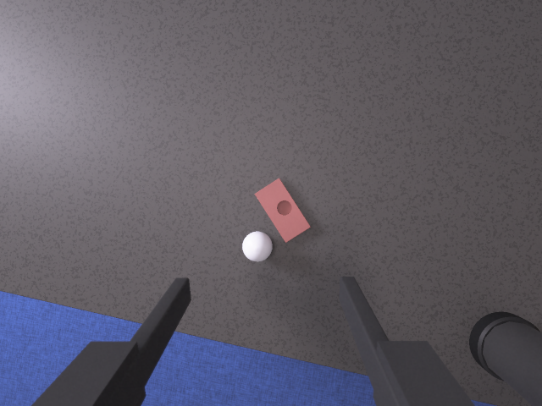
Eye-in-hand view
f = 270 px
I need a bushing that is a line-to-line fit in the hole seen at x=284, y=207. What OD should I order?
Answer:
2.2 centimeters
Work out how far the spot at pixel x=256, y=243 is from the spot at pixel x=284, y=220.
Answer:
5.6 centimeters
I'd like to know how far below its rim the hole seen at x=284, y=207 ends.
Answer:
0.9 centimeters
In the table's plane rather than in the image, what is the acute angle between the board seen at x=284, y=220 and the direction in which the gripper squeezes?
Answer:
58 deg
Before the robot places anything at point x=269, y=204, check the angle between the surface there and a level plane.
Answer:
0 deg
